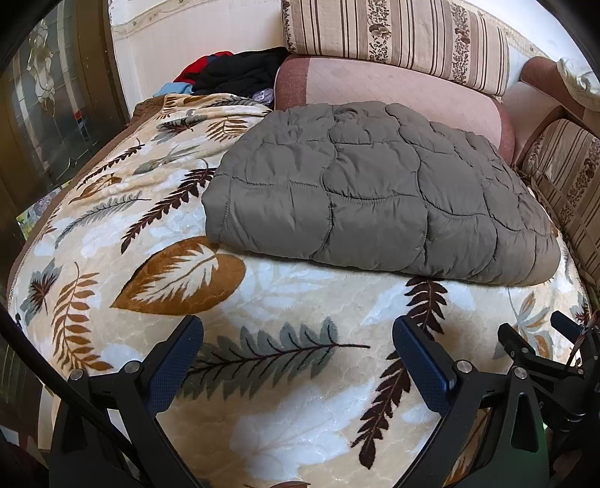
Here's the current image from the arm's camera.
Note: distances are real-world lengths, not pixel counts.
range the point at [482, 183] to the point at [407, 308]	0.195 m
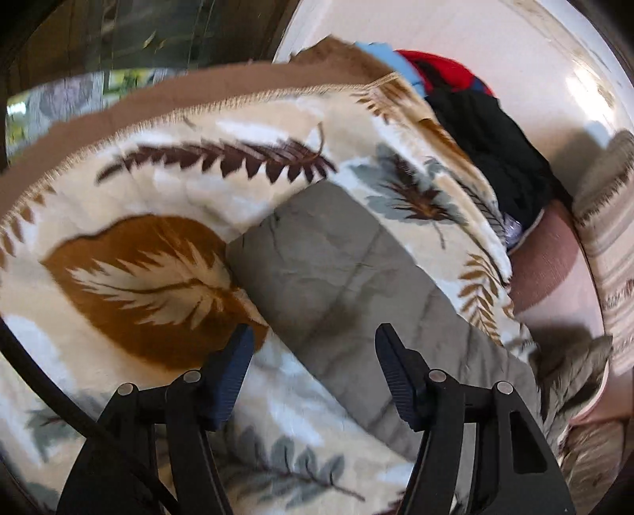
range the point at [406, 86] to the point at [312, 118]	0.229 m
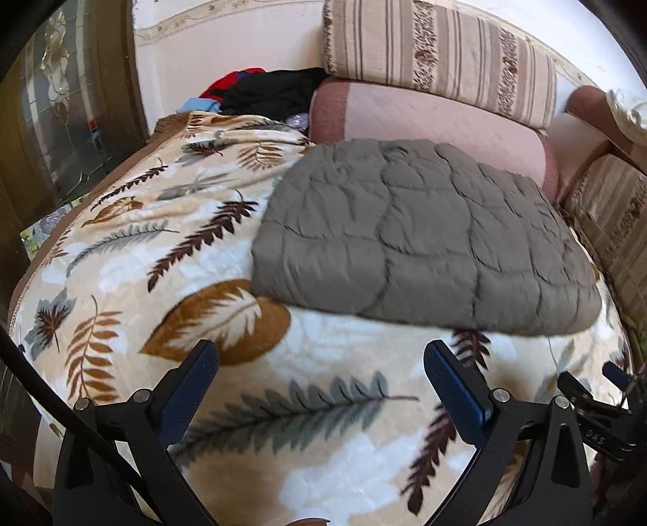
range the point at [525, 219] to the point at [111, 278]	0.604 m
